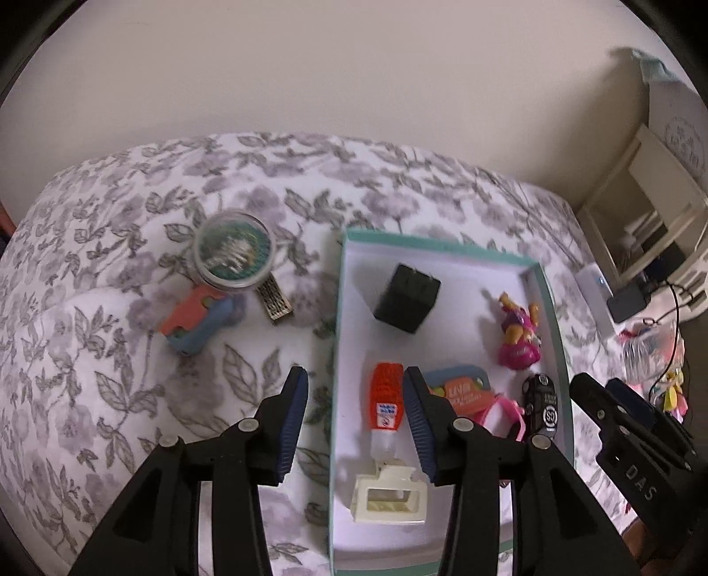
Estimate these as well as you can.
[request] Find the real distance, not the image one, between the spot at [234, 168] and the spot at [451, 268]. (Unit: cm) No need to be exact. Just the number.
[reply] 31
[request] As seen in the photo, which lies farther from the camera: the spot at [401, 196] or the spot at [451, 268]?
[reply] spot at [401, 196]
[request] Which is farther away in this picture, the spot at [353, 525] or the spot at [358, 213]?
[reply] spot at [358, 213]
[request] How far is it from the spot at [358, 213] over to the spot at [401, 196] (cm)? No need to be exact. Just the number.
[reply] 7
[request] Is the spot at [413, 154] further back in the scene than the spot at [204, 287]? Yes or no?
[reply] Yes.
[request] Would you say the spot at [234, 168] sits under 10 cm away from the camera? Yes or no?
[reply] No.
